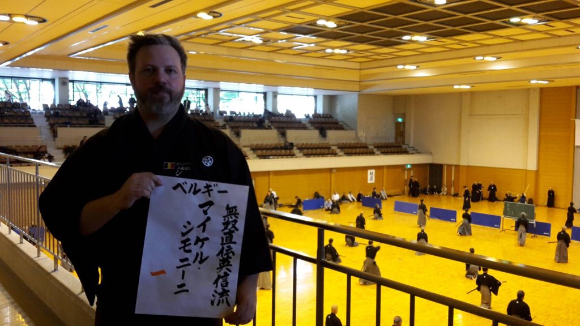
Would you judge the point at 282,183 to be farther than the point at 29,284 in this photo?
Yes

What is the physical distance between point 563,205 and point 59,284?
29.9 meters

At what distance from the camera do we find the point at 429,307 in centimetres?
1147

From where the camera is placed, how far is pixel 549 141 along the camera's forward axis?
93.9ft

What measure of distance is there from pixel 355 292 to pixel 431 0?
312 inches

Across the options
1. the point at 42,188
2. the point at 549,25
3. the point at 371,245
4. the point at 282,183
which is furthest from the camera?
the point at 282,183

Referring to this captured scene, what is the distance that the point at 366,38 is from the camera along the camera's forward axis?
1872 centimetres

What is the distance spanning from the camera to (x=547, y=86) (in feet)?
90.7

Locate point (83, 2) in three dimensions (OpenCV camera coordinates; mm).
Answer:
(-3860, -3002, 9000)

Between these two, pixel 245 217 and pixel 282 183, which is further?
pixel 282 183

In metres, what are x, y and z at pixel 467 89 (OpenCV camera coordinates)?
(11.11, -4.63, 30.12)

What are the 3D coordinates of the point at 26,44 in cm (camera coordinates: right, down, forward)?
(-758, -341, 1384)

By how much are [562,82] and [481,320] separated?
19.7m

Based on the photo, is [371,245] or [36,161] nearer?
[36,161]

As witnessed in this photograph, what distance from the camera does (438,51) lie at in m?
21.4

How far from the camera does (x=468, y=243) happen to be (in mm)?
18188

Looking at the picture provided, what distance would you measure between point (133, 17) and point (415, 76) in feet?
62.4

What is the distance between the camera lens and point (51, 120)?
80.6ft

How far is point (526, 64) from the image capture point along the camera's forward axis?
2139 centimetres

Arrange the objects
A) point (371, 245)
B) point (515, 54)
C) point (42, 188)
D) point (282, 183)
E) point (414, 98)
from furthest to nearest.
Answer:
1. point (414, 98)
2. point (282, 183)
3. point (515, 54)
4. point (371, 245)
5. point (42, 188)

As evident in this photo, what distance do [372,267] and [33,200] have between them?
9.24m

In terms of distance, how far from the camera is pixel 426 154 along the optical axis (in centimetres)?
3462

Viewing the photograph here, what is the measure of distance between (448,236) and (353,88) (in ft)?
46.3
